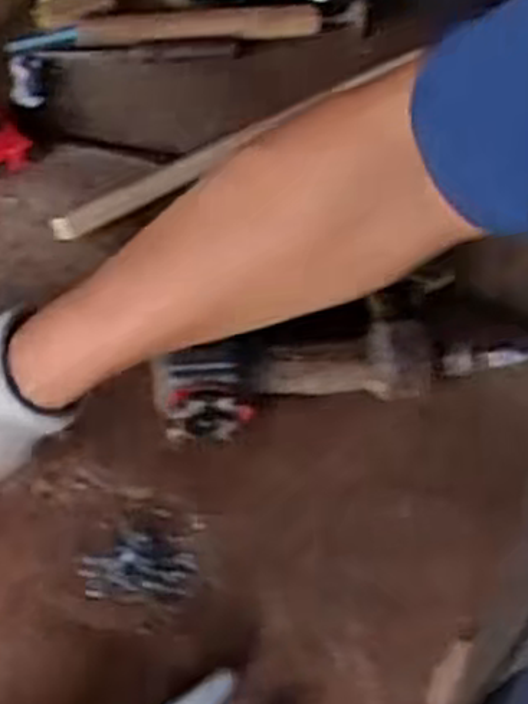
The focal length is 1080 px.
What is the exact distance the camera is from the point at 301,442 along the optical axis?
0.76 m

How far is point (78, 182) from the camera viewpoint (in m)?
0.88

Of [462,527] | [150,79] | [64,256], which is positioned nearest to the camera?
[462,527]

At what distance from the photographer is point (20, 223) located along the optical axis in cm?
85.0

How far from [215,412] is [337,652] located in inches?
6.55

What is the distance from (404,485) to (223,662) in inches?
6.81

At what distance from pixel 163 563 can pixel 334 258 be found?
28.0 centimetres

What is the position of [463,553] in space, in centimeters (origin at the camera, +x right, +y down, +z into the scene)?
(12.7, 12.8, 72.8)

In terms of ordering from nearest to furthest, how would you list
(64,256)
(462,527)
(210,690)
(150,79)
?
(210,690) → (462,527) → (64,256) → (150,79)

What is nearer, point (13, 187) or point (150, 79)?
point (13, 187)

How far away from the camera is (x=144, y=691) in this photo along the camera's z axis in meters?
0.67

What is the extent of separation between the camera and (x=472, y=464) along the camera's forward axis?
0.76 meters

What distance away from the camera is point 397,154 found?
48.1 centimetres

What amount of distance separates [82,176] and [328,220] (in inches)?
16.97

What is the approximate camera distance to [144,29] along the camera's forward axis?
0.95 meters

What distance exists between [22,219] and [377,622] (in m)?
0.41

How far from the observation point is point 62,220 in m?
0.82

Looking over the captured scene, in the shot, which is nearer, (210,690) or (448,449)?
(210,690)

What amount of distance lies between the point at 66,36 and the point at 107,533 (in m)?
0.46

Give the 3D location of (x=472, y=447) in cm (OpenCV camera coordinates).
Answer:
(14.1, 6.3, 76.6)

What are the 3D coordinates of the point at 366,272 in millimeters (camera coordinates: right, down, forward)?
(48, -38, 521)

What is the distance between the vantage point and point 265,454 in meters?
0.75

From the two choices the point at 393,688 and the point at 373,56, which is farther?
the point at 373,56
